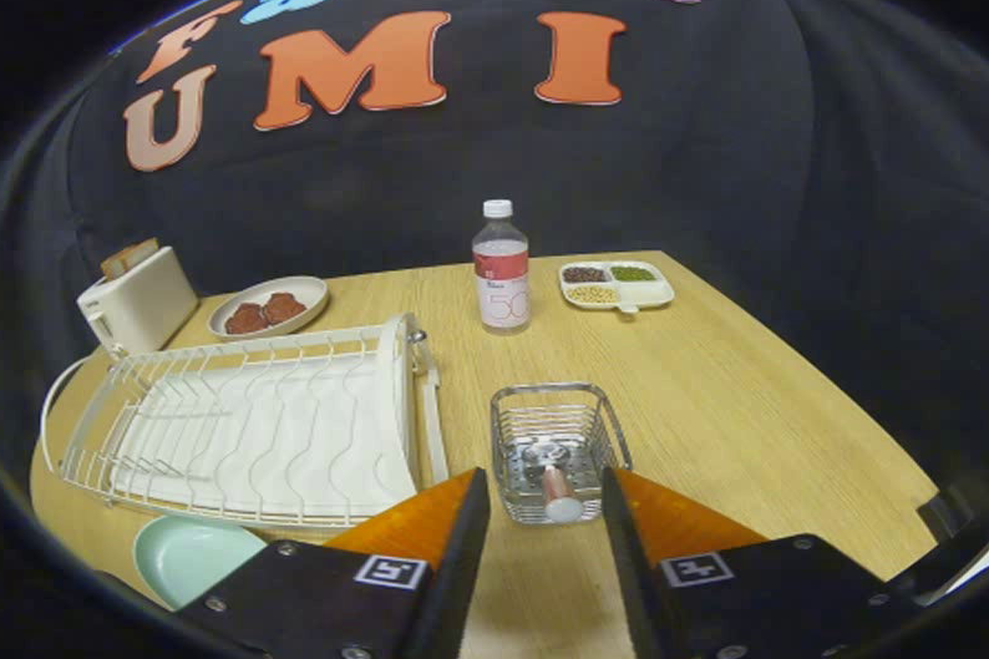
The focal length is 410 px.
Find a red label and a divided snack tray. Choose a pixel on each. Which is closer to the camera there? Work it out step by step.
Red label: at (497, 265), depth ≈ 42.3 cm
Divided snack tray: at (640, 293), depth ≈ 54.6 cm
Comparison: 42.3 < 54.6
Closer to the camera: red label
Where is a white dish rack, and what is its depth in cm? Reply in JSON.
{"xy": [253, 434], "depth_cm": 33.6}
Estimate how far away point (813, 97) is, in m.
0.510
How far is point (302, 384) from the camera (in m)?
0.394
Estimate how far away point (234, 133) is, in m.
0.456
